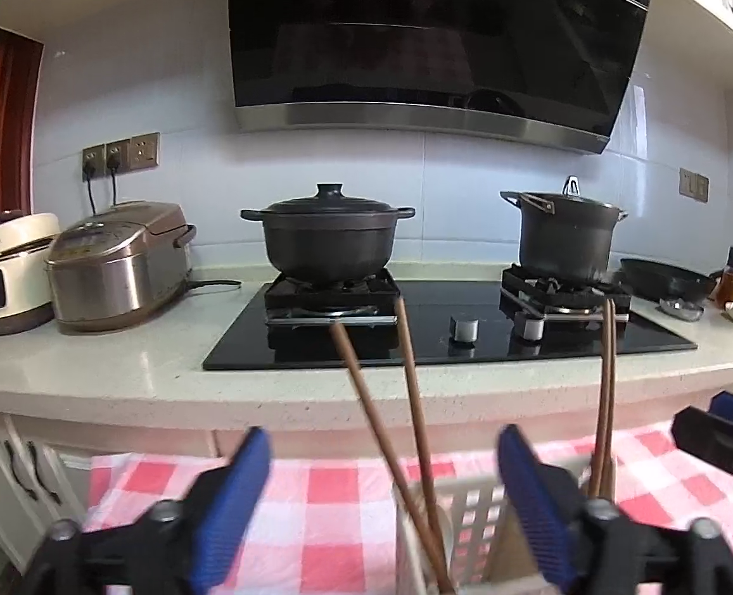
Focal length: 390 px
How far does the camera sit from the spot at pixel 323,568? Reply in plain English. Relative to the camera, the spot at pixel 323,568 sits at a depth of 0.281 meters.
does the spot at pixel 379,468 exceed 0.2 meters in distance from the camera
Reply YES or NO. YES
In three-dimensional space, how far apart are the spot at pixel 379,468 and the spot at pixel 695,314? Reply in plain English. The actual distance between the spot at pixel 379,468 and the spot at pixel 695,314 is close to 0.798 meters.
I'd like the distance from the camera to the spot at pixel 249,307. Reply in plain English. The spot at pixel 249,307 lies at roughly 0.700 meters from the camera.
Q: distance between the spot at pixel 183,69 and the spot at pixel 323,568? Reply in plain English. The Euclidean distance from the spot at pixel 183,69 to the spot at pixel 323,568 measures 1.084 meters.
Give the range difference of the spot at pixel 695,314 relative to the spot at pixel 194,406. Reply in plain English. The range offset of the spot at pixel 695,314 beyond the spot at pixel 194,406 is 0.277 meters.
